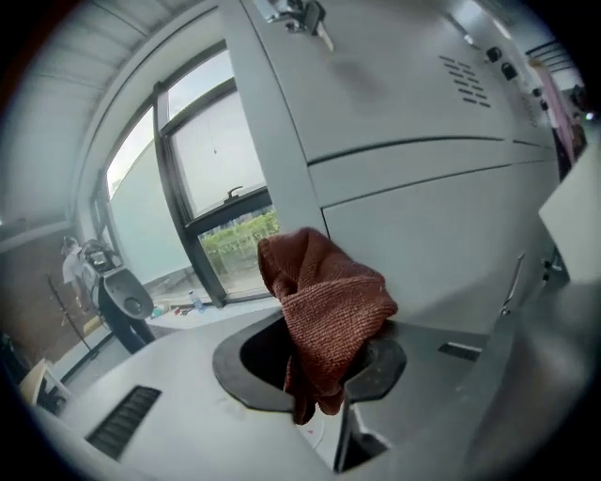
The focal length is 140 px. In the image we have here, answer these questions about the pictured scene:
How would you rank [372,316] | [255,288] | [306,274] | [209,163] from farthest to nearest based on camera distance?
[255,288]
[209,163]
[306,274]
[372,316]

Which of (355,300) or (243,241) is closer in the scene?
(355,300)

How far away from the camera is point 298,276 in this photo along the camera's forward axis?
0.095 metres

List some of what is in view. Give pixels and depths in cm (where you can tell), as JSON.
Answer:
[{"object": "rust-red knitted cloth", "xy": [327, 309], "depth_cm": 7.3}, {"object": "window", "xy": [211, 187]}]

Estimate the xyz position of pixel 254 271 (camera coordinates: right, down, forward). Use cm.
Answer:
(-36.4, 24.4, 103.3)

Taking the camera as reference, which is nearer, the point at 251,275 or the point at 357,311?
the point at 357,311

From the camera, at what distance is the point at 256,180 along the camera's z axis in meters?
0.791

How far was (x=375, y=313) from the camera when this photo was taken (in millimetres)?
64

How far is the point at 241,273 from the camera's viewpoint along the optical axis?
1045mm

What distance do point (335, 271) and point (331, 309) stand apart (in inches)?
1.00

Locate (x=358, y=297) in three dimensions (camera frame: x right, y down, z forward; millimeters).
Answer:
(31, 32, 72)

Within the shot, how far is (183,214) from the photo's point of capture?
0.838 metres

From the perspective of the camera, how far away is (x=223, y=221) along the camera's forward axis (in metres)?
0.854

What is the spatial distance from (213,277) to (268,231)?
59.3 cm

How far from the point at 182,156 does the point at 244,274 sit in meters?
1.023

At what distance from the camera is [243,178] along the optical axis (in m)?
0.795

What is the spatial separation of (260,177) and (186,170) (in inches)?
23.94

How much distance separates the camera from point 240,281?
106.1 centimetres
